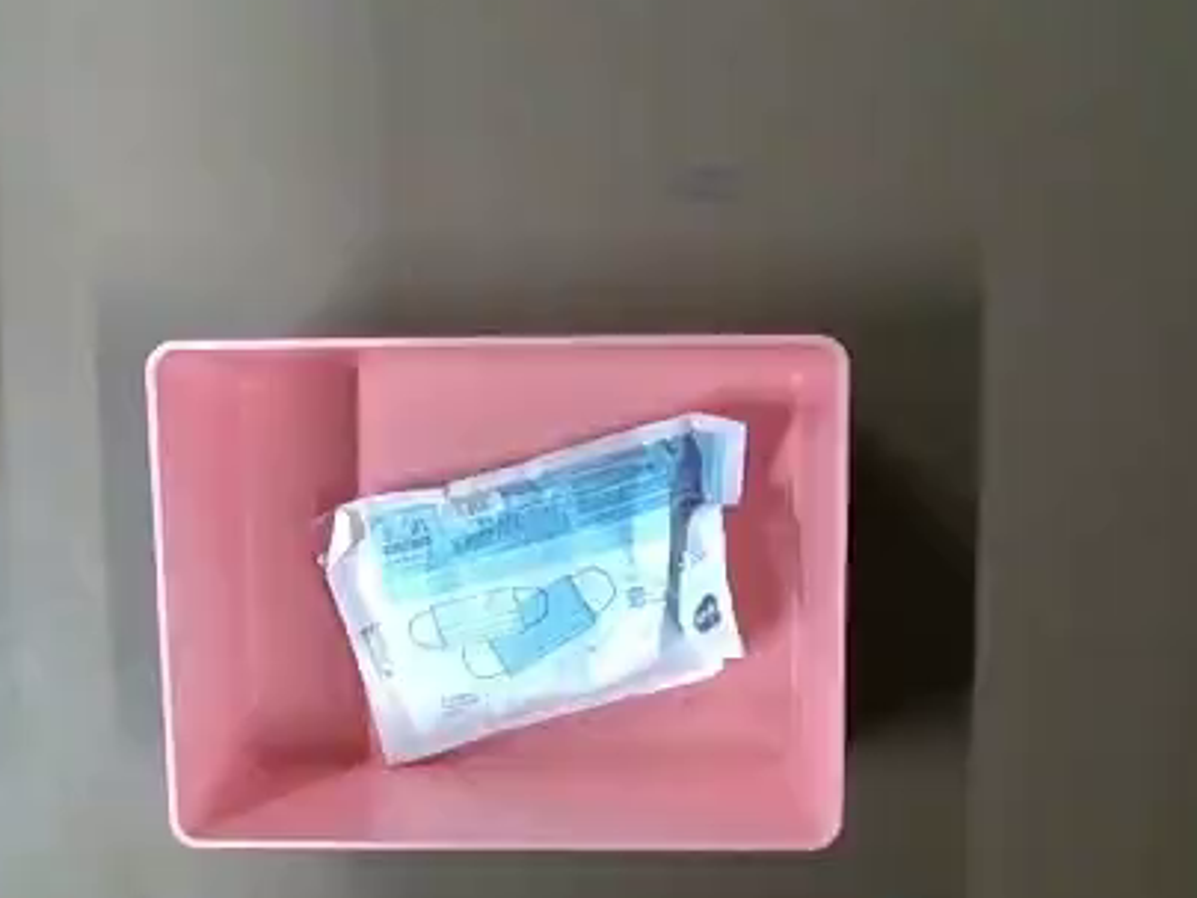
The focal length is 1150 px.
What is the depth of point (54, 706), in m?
0.648
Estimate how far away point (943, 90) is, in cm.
59.9
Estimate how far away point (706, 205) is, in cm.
60.9
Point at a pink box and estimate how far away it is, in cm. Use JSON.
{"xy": [274, 434], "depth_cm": 62.5}
